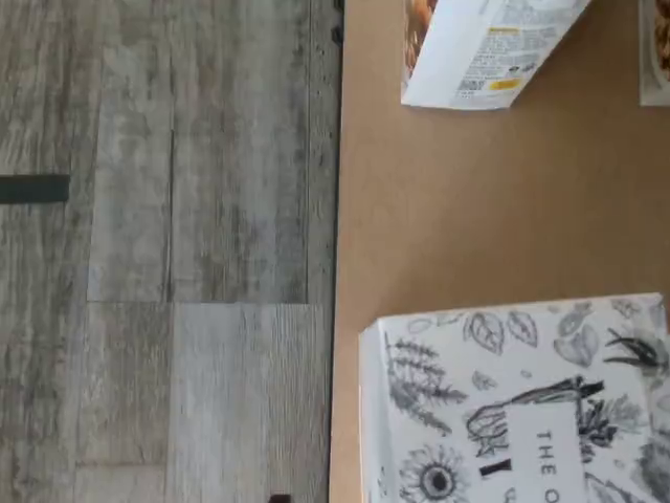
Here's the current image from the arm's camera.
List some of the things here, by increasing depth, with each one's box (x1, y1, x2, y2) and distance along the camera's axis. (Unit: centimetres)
1. white food package: [359, 293, 670, 503]; 13.5 cm
2. white food package: [401, 0, 590, 110]; 27.2 cm

